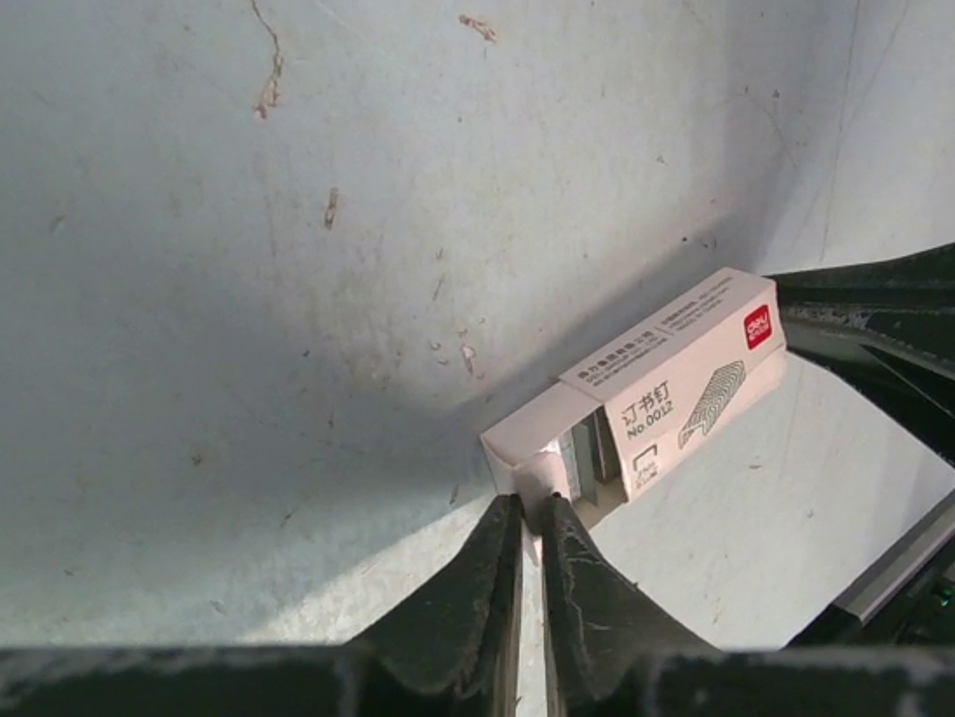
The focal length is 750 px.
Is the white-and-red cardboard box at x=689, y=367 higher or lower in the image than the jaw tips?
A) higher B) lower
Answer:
A)
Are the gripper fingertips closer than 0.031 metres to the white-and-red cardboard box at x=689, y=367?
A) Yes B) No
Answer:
B)
